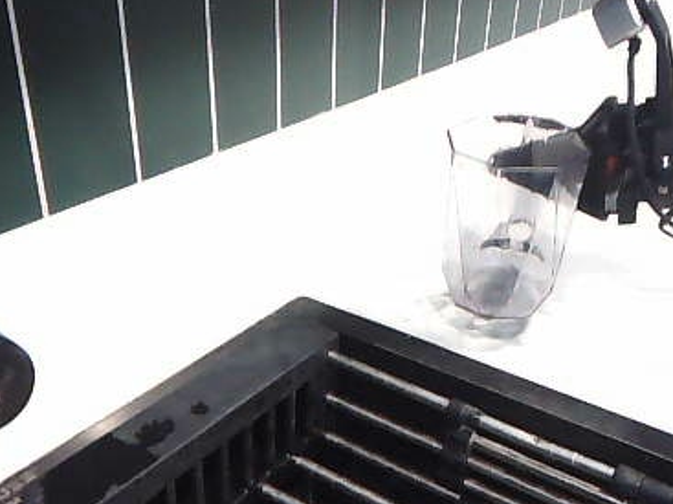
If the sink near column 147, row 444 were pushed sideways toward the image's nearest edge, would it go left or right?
left
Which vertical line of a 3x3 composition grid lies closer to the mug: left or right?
right
